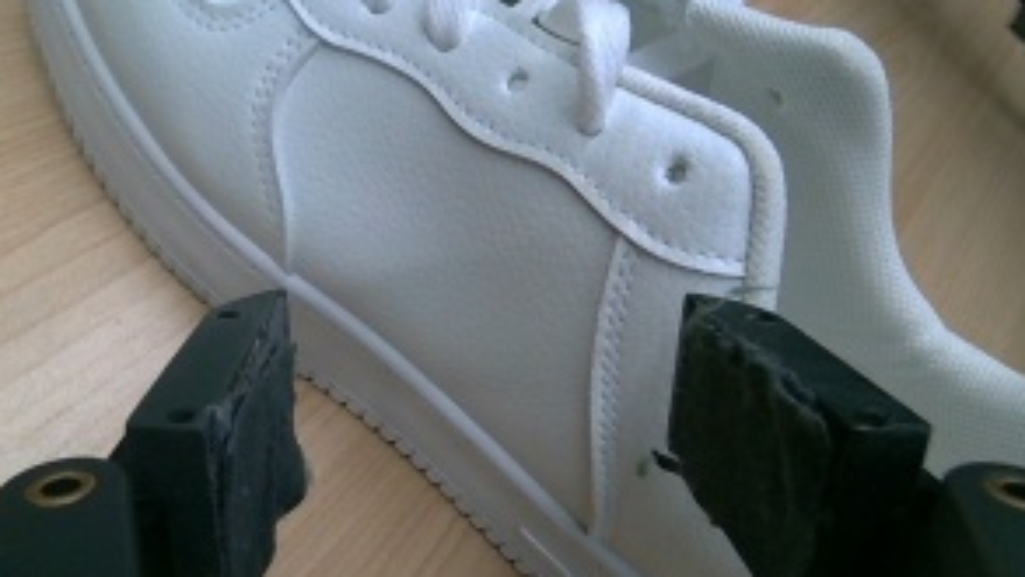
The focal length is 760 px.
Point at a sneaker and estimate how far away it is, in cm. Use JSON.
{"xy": [421, 120], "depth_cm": 13.7}
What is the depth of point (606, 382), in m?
0.131
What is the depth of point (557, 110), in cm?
12.6
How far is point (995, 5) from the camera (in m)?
0.425
